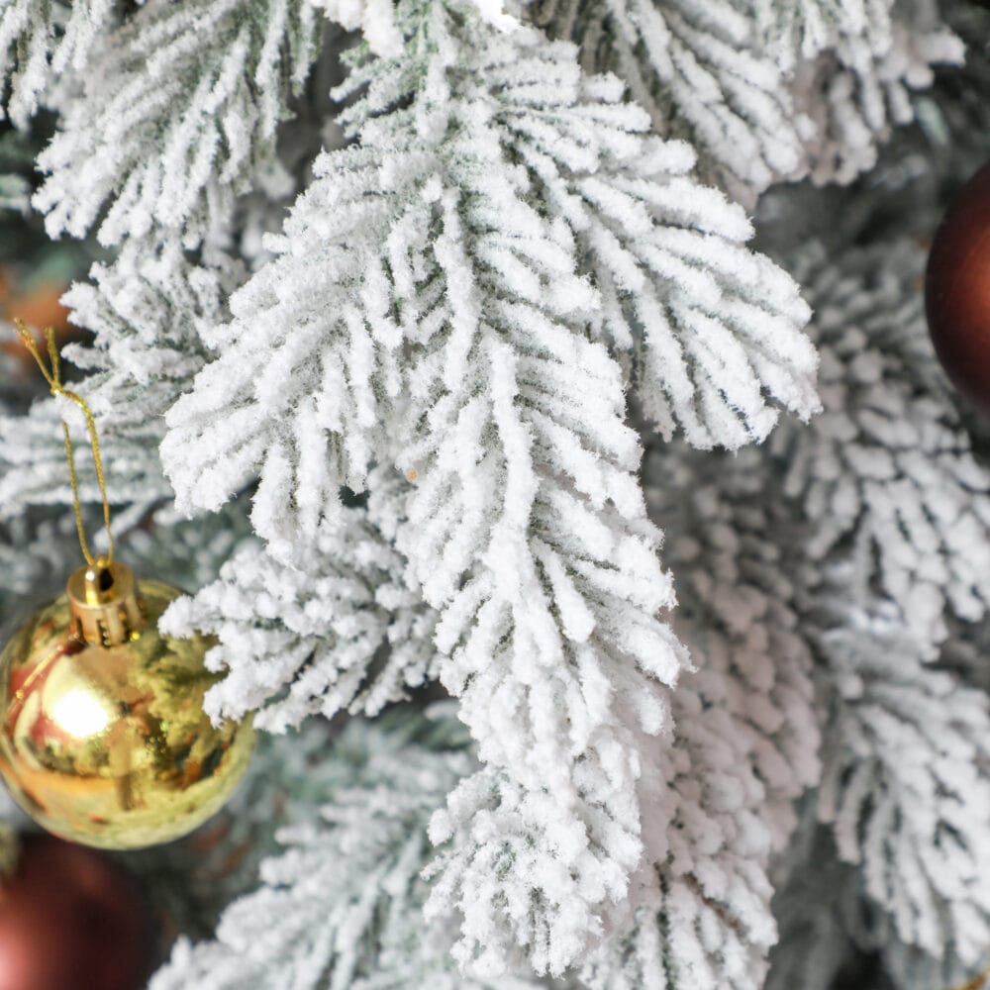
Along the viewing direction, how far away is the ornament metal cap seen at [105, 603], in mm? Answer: I'd estimate 351 mm.
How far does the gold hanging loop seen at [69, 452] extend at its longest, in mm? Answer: My estimate is 53 mm.
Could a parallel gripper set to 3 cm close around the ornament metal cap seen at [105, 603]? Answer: yes
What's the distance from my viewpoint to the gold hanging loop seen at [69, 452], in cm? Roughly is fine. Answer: The gold hanging loop seen at [69, 452] sits about 33 cm away.
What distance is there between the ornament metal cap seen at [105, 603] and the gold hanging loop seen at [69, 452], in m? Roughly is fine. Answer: Approximately 0.04 m.
